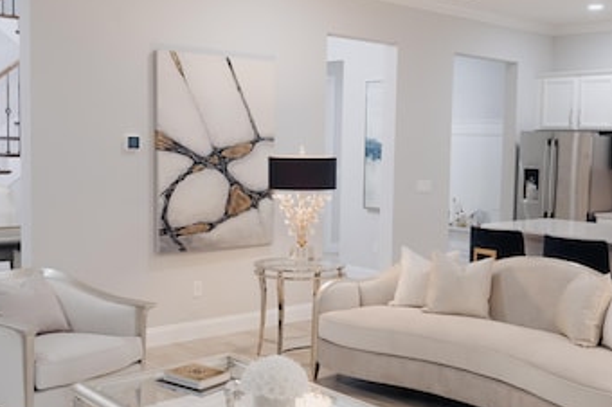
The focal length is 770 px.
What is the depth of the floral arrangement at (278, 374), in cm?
308.8
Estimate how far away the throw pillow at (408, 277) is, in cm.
490.6
